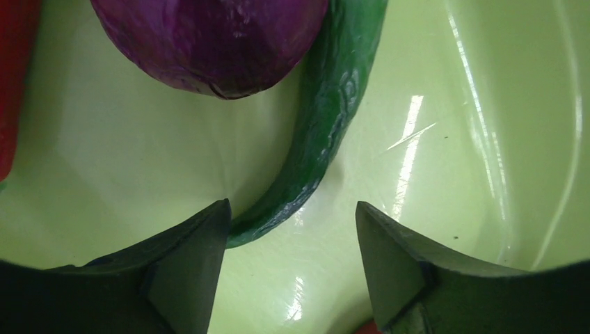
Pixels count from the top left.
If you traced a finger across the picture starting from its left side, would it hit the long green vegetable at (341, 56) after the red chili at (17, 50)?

yes

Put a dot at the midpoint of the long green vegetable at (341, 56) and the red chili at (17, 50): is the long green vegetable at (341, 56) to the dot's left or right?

right

